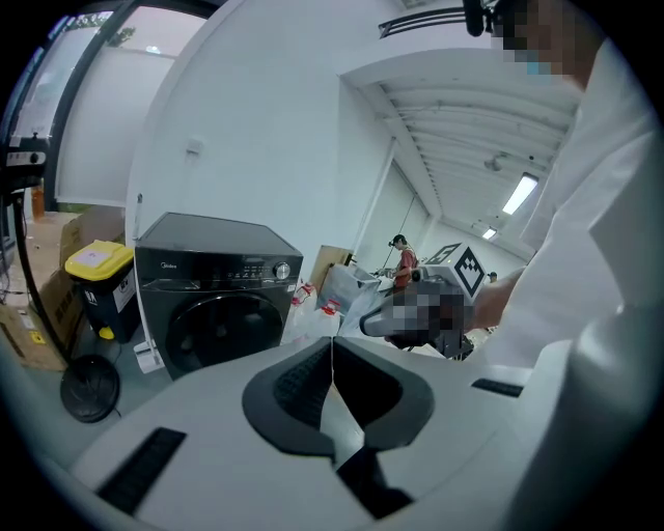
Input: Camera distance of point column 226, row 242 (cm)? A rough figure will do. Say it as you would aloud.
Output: fifty centimetres
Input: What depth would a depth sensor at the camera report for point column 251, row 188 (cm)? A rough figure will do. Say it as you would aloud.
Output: one hundred two centimetres
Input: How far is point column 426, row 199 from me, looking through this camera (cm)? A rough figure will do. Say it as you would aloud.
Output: three hundred fifty-nine centimetres
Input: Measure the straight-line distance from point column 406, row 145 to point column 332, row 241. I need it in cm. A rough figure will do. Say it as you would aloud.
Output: one hundred eighty-eight centimetres
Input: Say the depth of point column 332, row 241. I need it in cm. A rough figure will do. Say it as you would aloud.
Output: one hundred eighty-six centimetres
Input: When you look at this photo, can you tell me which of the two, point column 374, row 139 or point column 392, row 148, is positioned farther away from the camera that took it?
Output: point column 392, row 148
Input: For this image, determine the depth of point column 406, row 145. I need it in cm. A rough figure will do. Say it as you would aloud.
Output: one hundred ninety-one centimetres
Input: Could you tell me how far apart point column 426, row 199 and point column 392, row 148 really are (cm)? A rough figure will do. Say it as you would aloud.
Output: two hundred forty-five centimetres
